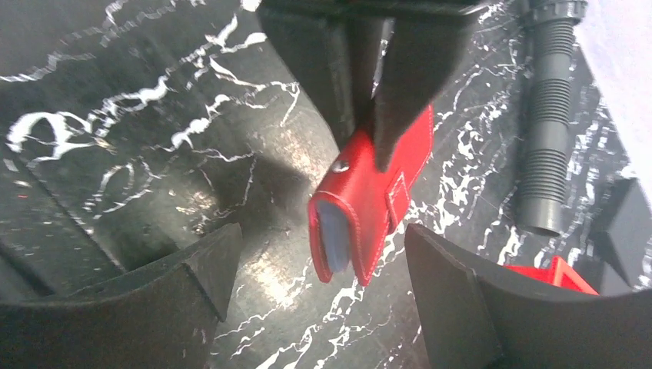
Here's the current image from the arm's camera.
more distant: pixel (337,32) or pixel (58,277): pixel (58,277)
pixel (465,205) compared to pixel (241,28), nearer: pixel (241,28)
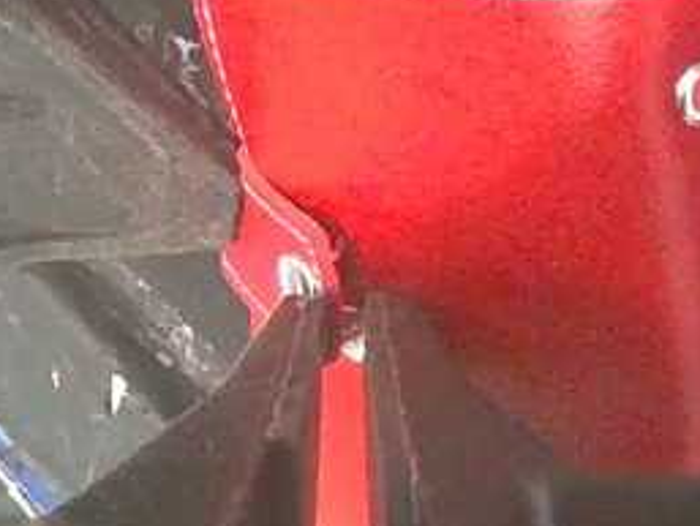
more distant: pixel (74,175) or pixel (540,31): pixel (74,175)
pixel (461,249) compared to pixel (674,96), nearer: pixel (674,96)
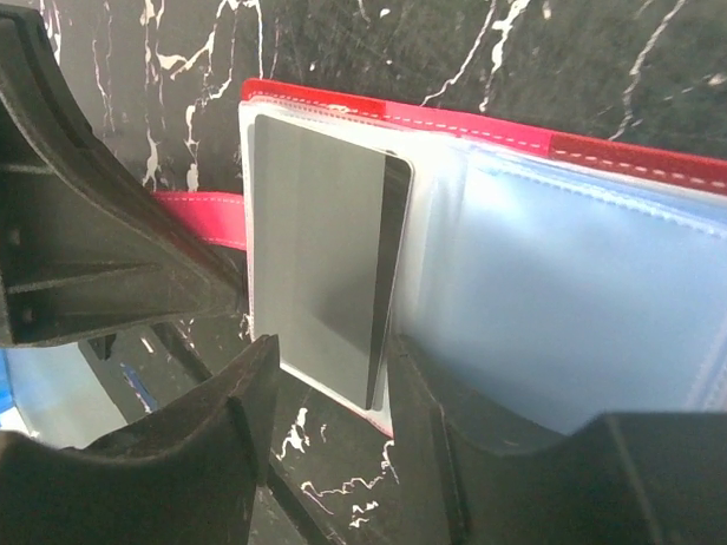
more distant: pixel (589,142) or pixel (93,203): pixel (93,203)
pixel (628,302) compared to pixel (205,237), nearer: pixel (628,302)
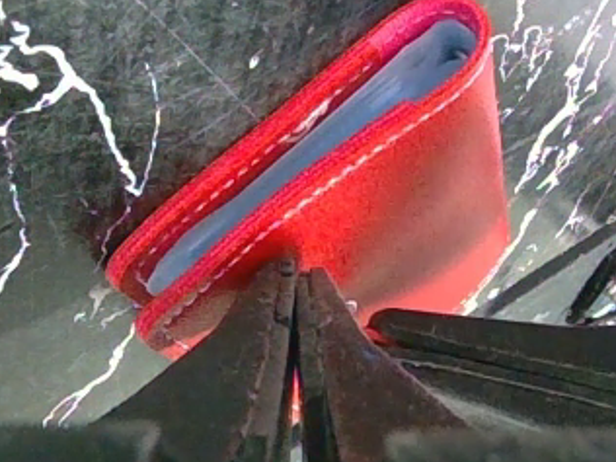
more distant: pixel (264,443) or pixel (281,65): pixel (281,65)
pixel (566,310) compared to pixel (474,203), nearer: pixel (474,203)
